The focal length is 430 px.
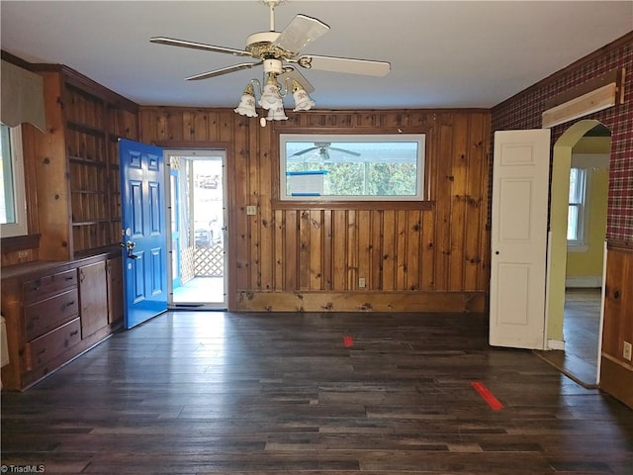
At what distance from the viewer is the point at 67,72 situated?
3.78 m

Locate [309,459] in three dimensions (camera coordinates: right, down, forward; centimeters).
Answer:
(-4, 122, 236)

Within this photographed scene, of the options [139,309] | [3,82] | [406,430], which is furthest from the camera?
[139,309]

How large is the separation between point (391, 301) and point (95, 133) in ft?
13.0

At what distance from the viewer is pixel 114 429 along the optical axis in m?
2.66

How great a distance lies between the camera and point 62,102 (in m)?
3.81

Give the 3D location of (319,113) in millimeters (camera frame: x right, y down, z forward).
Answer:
(44, -1565, 5402)

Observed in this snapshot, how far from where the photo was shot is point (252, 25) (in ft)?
9.18

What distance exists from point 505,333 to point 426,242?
1694 millimetres

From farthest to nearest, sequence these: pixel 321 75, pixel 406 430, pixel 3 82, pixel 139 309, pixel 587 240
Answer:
pixel 587 240 → pixel 139 309 → pixel 321 75 → pixel 3 82 → pixel 406 430

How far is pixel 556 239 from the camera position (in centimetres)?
404

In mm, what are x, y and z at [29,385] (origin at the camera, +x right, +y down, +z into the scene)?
(-2175, 1119, 3242)

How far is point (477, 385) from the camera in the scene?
3279 millimetres

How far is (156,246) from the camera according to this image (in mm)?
5238

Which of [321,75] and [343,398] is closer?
[343,398]

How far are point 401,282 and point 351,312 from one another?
75 cm

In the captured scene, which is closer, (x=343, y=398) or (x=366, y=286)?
(x=343, y=398)

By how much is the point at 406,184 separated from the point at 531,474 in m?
3.81

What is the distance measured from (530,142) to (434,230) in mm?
1804

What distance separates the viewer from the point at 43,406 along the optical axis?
2.96 m

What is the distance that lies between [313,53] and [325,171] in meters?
2.24

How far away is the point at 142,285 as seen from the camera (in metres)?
4.91

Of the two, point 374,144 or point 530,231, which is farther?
point 374,144
